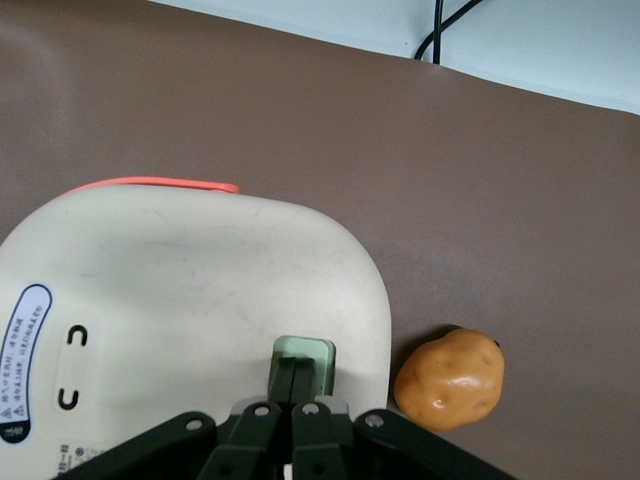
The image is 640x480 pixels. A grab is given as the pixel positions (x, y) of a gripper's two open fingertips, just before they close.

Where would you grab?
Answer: [[432, 425], [468, 320]]

